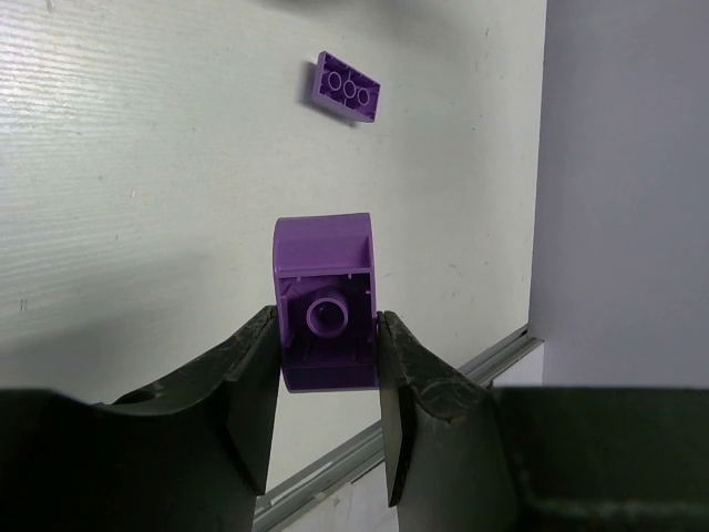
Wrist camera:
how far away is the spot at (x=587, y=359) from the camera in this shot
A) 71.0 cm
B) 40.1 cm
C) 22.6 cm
A)
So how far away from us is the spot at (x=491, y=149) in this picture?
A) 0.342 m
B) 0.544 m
B)
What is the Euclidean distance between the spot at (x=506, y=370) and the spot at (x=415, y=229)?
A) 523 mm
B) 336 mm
B)
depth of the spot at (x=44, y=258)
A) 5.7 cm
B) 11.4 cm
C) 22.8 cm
C)
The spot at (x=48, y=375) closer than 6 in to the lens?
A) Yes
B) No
B)
